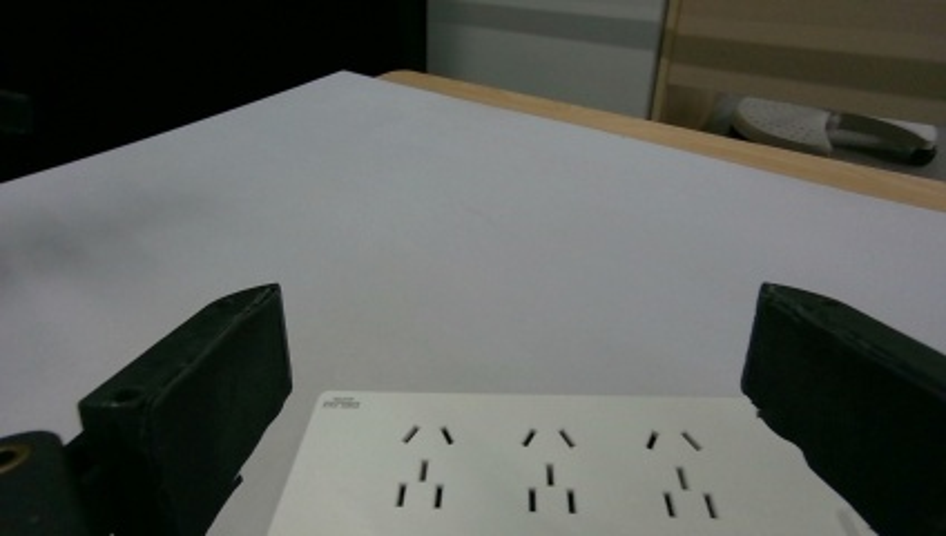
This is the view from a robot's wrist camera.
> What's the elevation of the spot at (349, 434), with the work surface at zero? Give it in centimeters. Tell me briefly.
Its height is 2.3 cm.
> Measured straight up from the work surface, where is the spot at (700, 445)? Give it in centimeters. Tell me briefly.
Its height is 2.3 cm.
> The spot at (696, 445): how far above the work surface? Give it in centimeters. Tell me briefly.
It's 2.3 cm up.
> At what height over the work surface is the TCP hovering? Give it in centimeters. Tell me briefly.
The drop is 10.8 cm.
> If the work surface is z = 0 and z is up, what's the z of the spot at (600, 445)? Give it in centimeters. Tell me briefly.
It's 2.4 cm up.
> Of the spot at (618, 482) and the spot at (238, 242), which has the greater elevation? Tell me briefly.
The spot at (618, 482) is higher.
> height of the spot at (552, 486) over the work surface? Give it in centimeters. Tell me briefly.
Its height is 2.4 cm.
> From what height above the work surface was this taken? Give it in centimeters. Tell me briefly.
The camera is at 18.2 cm.
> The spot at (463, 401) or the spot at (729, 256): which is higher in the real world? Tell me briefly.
It's the spot at (463, 401).
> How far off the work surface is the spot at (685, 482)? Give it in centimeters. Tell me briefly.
Its height is 2.3 cm.
